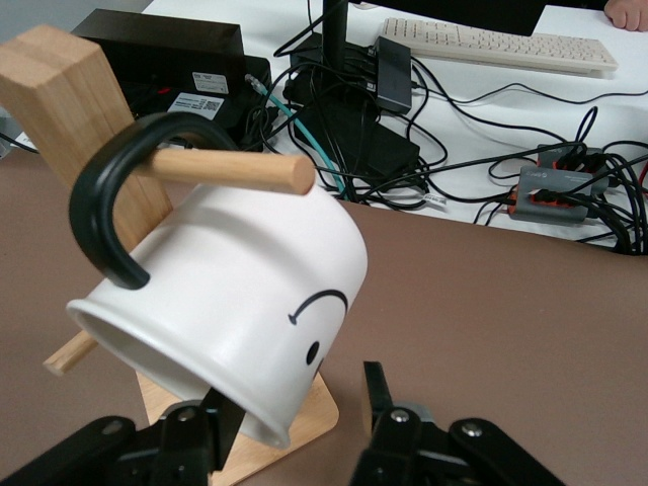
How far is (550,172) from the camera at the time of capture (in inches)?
20.21

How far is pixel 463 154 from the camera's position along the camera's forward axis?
0.609 metres

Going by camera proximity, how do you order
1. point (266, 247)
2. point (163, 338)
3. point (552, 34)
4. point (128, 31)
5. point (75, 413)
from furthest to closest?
point (552, 34) → point (128, 31) → point (75, 413) → point (266, 247) → point (163, 338)

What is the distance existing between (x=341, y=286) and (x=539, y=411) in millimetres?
344

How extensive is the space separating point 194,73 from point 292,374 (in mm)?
562

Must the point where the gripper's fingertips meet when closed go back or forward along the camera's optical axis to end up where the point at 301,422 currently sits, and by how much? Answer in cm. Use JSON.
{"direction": "forward", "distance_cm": 20.2}

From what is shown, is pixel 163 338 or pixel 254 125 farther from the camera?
pixel 254 125

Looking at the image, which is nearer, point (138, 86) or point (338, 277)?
point (338, 277)

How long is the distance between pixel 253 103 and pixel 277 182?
1.814 ft

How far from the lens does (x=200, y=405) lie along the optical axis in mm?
123

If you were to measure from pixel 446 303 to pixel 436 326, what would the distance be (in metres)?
0.033

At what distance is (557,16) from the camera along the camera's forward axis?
878 millimetres

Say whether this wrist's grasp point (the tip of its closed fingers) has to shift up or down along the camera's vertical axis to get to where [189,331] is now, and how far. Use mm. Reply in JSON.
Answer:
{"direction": "up", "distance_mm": 38}

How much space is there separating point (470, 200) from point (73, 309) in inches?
20.32

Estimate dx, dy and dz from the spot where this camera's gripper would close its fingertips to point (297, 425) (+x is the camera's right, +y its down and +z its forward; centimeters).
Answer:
(-1.8, 10.4, 20.0)

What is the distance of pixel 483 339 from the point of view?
42.6cm

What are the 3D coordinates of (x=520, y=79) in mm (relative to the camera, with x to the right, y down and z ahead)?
(363, -314, 729)

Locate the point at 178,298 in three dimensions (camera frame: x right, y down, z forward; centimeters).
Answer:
(-4.4, 1.5, 11.5)

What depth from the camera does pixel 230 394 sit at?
11.1 centimetres

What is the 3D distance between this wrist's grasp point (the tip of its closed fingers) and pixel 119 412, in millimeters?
298

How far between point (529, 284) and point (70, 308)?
1.544 ft

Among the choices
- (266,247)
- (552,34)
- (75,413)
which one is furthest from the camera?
(552,34)

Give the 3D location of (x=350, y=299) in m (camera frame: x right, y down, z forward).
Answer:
(0.010, 0.021, 0.160)

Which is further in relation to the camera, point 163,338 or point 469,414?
point 469,414

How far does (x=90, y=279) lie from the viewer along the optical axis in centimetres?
45.6

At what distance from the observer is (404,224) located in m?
0.514

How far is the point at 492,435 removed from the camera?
10.5 centimetres
